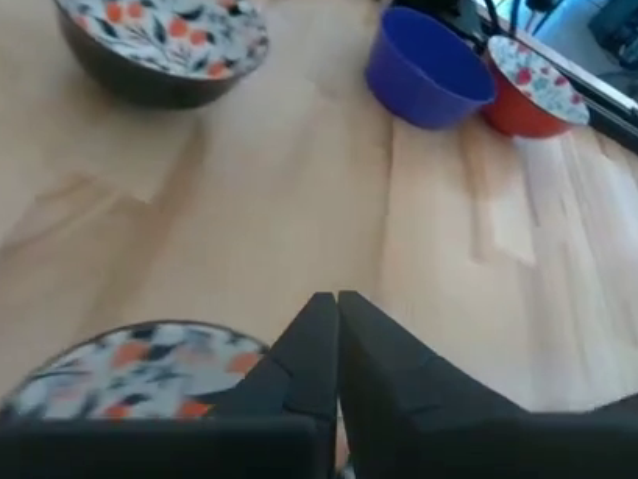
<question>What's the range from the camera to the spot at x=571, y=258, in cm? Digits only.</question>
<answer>42.9</answer>
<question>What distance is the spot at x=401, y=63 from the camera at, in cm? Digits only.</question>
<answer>39.2</answer>
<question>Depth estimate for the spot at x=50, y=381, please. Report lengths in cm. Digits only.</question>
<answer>14.0</answer>
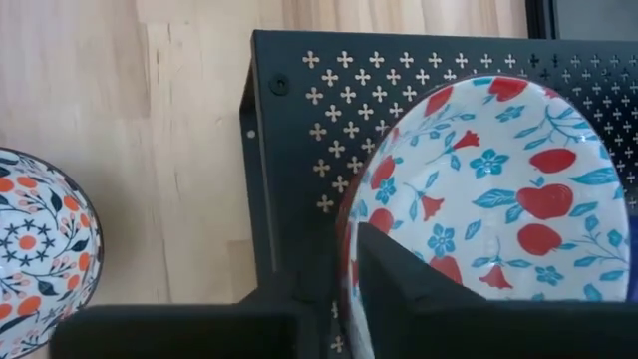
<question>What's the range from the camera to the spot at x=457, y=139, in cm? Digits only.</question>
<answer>12.9</answer>
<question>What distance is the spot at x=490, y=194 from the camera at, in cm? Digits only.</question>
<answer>14.1</answer>
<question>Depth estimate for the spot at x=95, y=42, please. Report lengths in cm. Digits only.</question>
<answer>23.7</answer>
